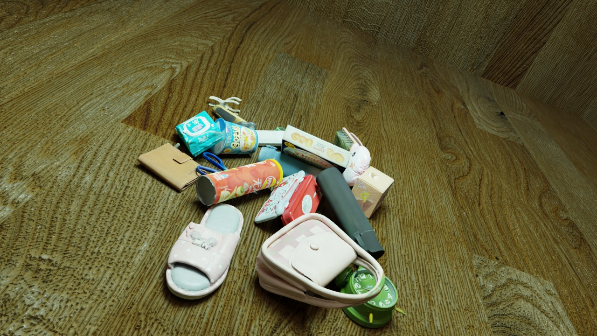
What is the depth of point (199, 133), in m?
1.088
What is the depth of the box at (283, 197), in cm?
104.3
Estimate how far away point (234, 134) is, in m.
1.112
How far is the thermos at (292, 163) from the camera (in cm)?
115.1
